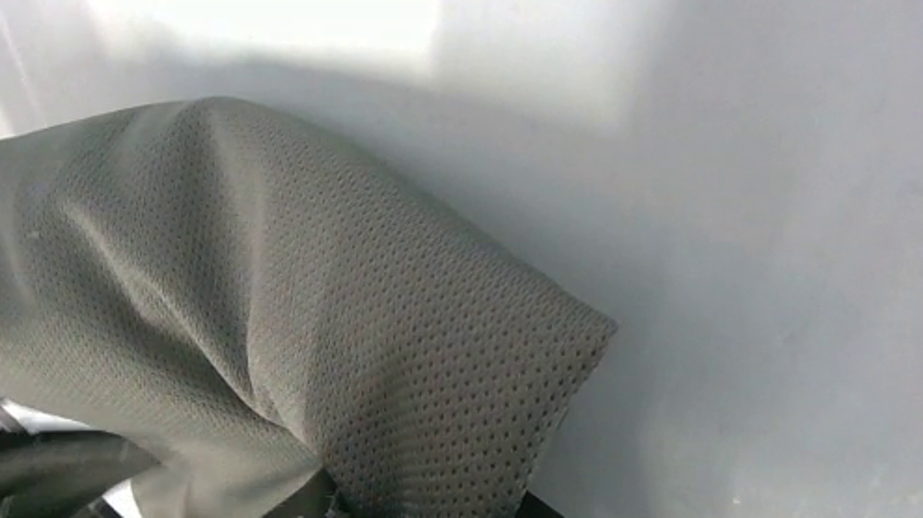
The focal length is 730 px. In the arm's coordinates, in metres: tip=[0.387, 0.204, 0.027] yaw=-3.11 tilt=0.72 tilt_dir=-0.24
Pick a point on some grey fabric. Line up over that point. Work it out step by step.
Grey fabric: at (198, 280)
Where the gripper would land: (434, 416)
Offset right in the image: about -0.034 m
Offset up in the image: about 0.034 m
Image right, in the arm's axes = (cos(yaw), sin(yaw)) = (cos(-3.11), sin(-3.11)) = (-1.000, -0.032)
Image up, in the arm's axes = (-sin(yaw), cos(yaw)) = (0.032, -1.000)
Move = offset right * image right + offset up * image up = -0.034 * (-1.000, -0.032) + 0.034 * (0.032, -1.000) = (0.035, -0.033) m
Target = tip + move = (0.387, 0.204) + (0.035, -0.033) = (0.422, 0.171) m
Distance to move = sqrt(0.035^2 + (-0.033)^2) = 0.048 m
Lined up before moving (within 0.02 m)? 0.048 >= 0.02, so no
